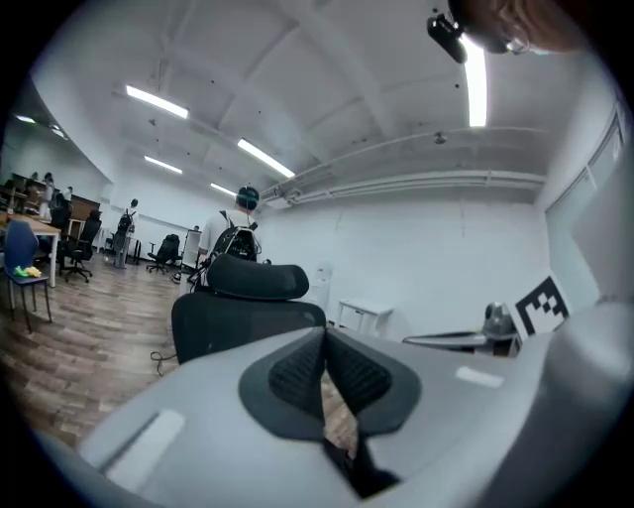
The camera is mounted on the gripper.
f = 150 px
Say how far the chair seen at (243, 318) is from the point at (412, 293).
Around 97.7 in.
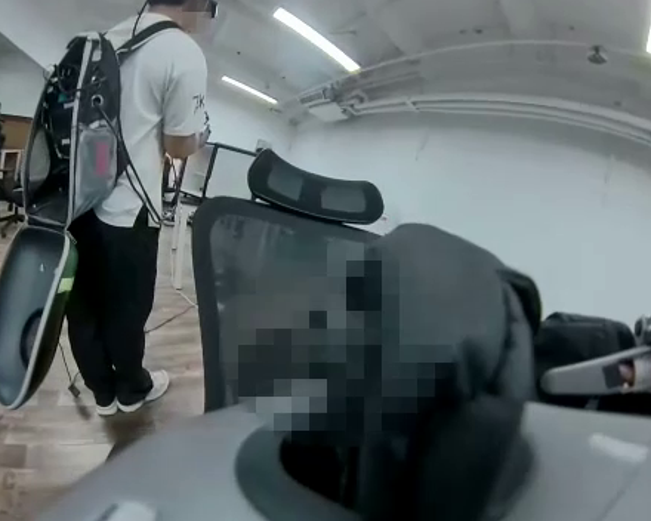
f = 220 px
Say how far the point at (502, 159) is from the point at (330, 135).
Around 140.4 in.
